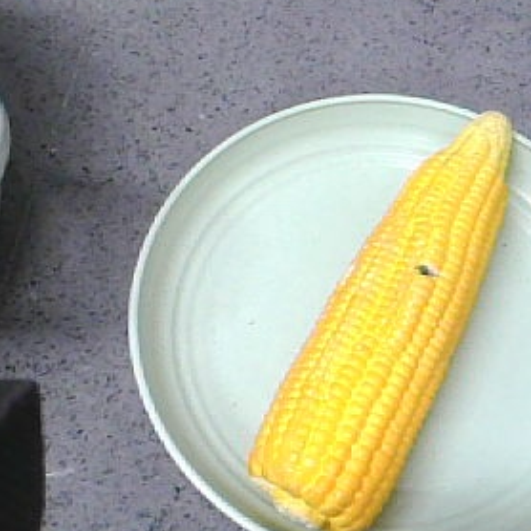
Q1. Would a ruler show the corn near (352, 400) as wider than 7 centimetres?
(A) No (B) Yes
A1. A

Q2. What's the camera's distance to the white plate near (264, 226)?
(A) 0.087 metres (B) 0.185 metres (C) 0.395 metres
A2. C

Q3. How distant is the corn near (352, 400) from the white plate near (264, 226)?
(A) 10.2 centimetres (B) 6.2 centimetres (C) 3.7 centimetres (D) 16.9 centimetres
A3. A

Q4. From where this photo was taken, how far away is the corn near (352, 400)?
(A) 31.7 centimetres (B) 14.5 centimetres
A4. A

